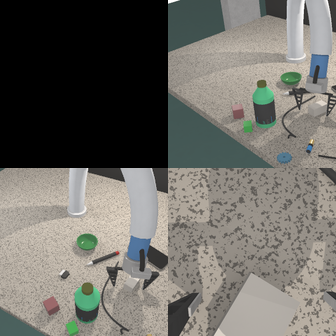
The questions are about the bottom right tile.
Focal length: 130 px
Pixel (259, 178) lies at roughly 11.6 cm from the camera.
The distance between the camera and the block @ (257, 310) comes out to 7.3 cm.
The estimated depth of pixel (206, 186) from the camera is 11.2 cm.
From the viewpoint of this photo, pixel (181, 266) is 10.2 cm away.
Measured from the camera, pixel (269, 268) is 10.6 cm away.
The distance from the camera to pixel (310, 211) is 11.5 cm.
